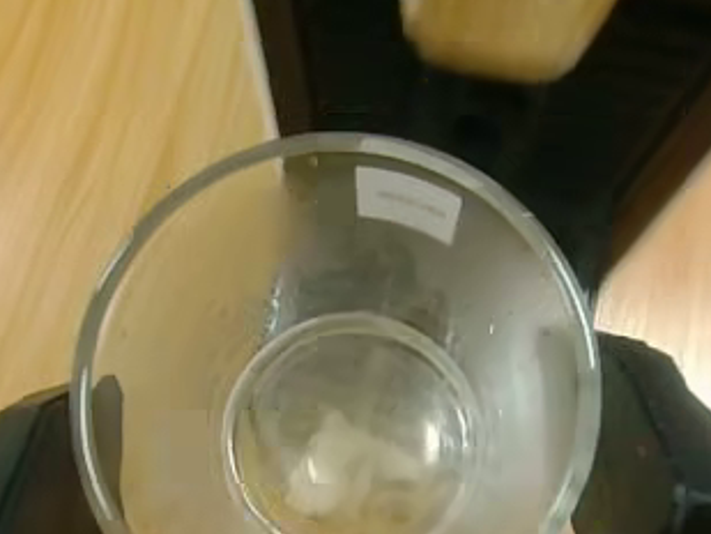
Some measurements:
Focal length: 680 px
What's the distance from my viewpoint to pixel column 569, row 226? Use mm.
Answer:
161mm or so.
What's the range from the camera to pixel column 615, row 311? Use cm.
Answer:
Estimated at 21.2cm.
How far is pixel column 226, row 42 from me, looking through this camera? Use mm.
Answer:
Depth: 257mm.
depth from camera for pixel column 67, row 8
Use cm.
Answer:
Maybe 26.5cm.
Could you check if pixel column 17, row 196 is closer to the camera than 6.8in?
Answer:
no
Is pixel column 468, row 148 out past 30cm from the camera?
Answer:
no
